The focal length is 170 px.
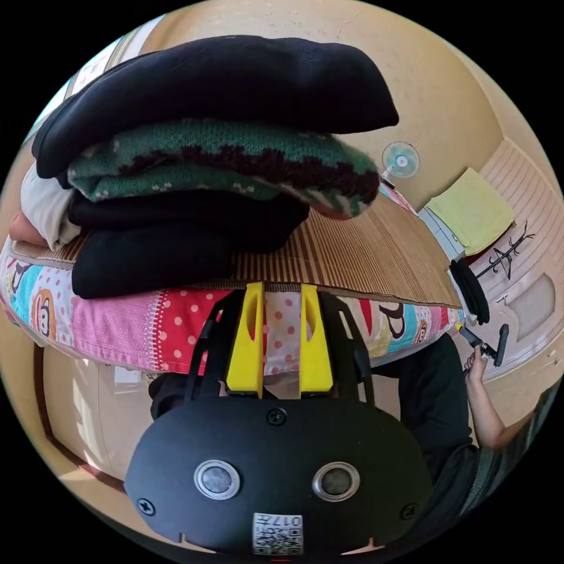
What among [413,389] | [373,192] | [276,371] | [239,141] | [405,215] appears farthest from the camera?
[405,215]

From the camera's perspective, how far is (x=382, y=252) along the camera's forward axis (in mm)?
490

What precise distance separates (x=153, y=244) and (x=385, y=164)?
2374 mm

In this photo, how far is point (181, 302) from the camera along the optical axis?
7.73 inches

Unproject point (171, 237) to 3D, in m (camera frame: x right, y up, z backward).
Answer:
(-0.128, 0.058, -0.160)

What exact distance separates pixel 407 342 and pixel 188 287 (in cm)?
52.3

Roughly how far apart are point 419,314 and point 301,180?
1.715 ft

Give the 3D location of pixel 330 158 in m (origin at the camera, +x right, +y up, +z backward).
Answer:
(0.042, 0.116, -0.119)

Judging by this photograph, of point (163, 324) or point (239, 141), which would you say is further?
point (163, 324)

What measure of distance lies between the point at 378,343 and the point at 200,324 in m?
0.34

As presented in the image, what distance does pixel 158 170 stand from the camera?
130 mm

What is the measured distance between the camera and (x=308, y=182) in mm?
133

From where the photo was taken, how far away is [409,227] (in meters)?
0.90

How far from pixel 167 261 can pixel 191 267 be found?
0.096ft

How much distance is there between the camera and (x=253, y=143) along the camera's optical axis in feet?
0.33

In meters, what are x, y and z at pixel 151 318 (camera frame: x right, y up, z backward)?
(-0.167, -0.039, -0.170)

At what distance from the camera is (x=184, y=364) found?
0.17m

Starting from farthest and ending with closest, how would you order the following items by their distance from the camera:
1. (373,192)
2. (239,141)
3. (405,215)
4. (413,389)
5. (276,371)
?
(405,215) > (413,389) > (276,371) > (373,192) > (239,141)

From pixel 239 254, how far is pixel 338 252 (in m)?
0.22

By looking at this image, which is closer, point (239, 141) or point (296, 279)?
point (239, 141)

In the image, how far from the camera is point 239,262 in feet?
0.85

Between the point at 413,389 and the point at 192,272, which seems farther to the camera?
the point at 413,389

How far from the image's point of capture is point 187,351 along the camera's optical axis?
177 mm
